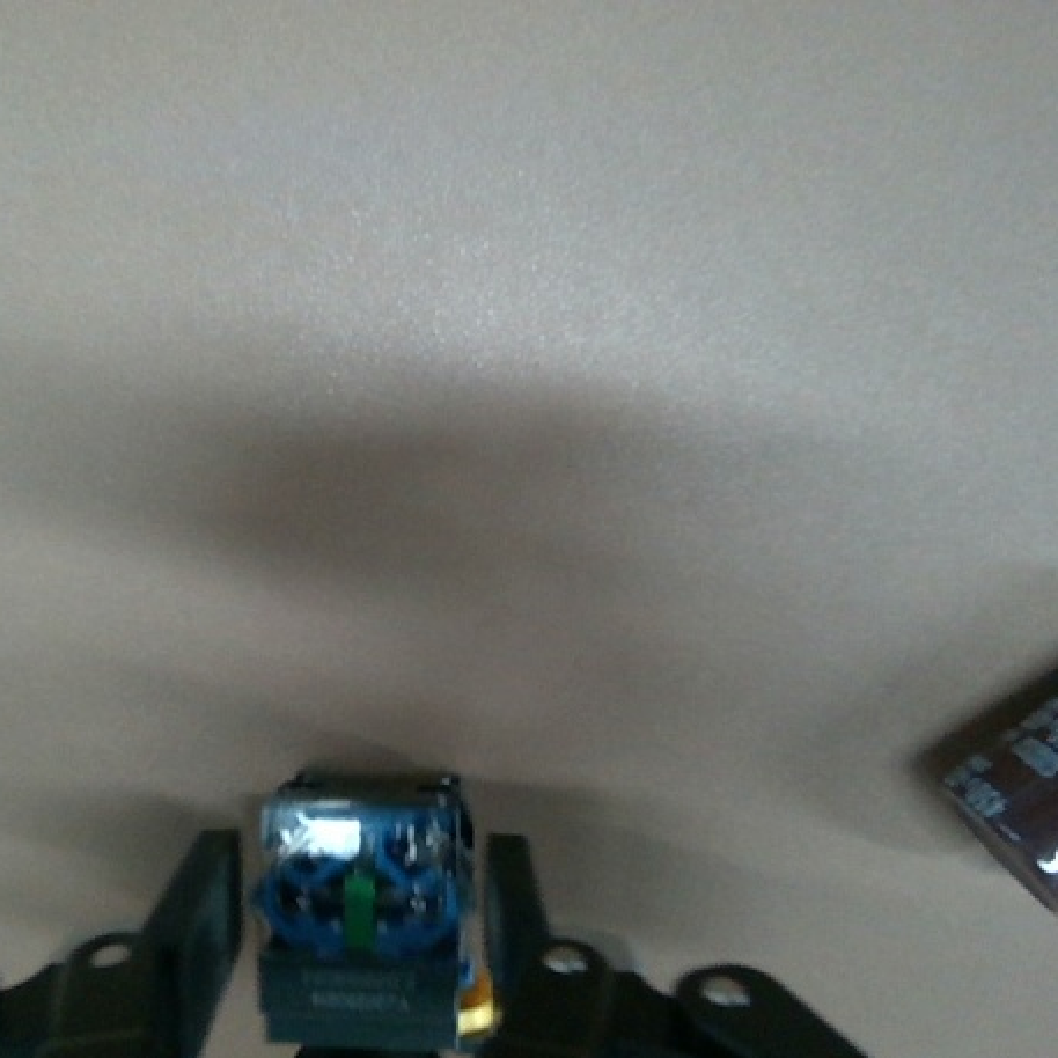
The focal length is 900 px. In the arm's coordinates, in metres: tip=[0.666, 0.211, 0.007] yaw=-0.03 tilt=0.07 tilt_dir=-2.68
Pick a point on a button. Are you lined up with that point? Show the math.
Button: at (362, 890)
Going straight down, the gripper lands at: (365, 885)
Offset right in the image ≈ 0.002 m
Offset up in the image ≈ 0.008 m
Image right, in the arm's axes = (cos(yaw), sin(yaw)) = (cos(-0.03), sin(-0.03)) = (1.000, -0.030)
Image up, in the arm's axes = (-sin(yaw), cos(yaw)) = (0.030, 1.000)
Move = offset right × image right + offset up × image up = 0.002 × (1.000, -0.030) + 0.008 × (0.030, 1.000) = (0.002, 0.008) m
Goal = tip + move = (0.666, 0.211) + (0.002, 0.008) = (0.668, 0.219) m
Distance to move = √(0.002² + 0.008²) = 0.008 m
Lined up (within 0.02 m)? 0.008 < 0.02, so yes
